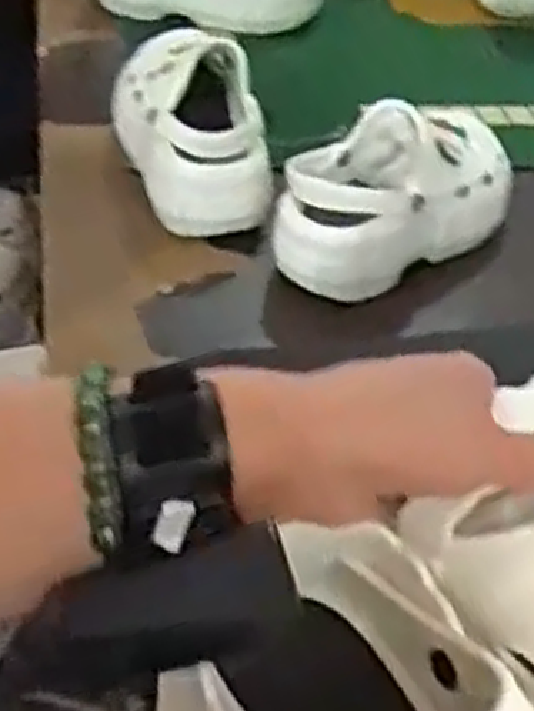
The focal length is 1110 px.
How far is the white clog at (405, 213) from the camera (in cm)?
92.1
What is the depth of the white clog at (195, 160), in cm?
95.9
